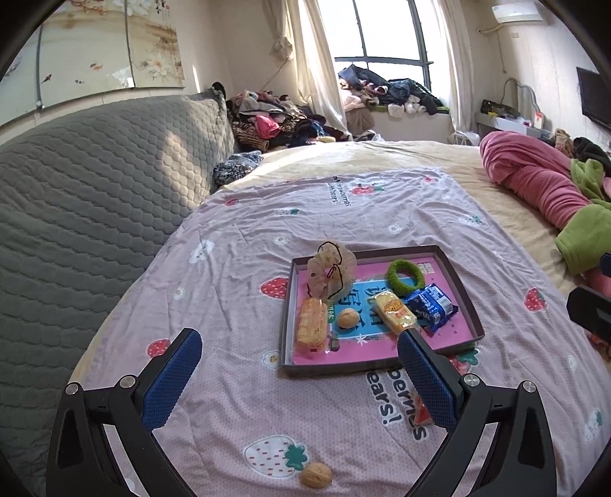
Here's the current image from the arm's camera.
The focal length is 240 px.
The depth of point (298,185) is 83.0 cm.
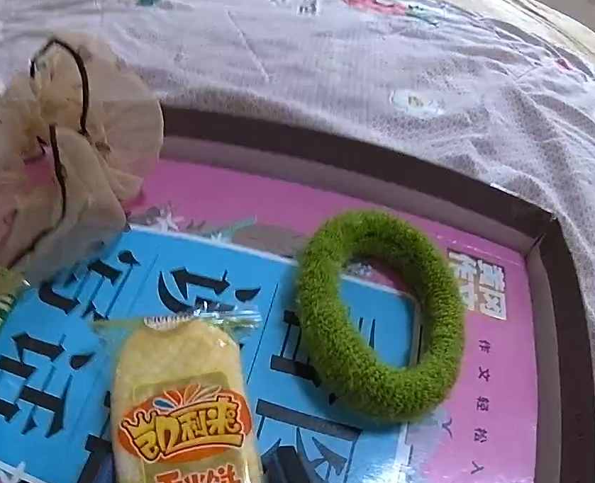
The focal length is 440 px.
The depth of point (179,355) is 11.3 cm.
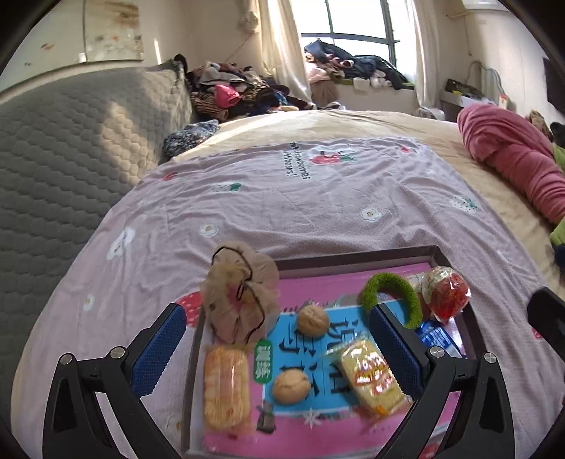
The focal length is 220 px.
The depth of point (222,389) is 15.5 cm.
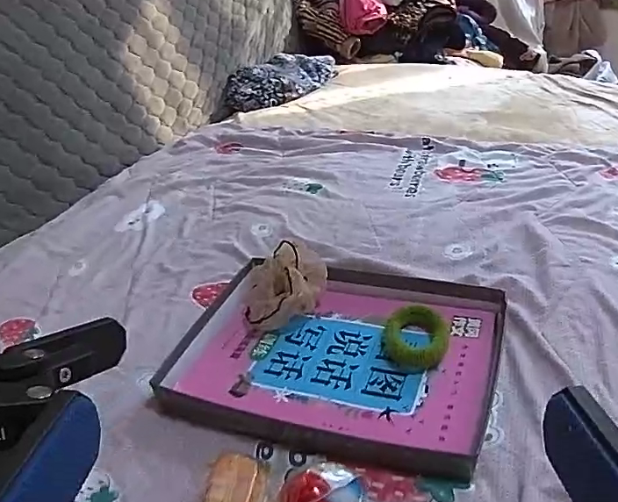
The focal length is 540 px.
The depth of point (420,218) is 74.1 cm.
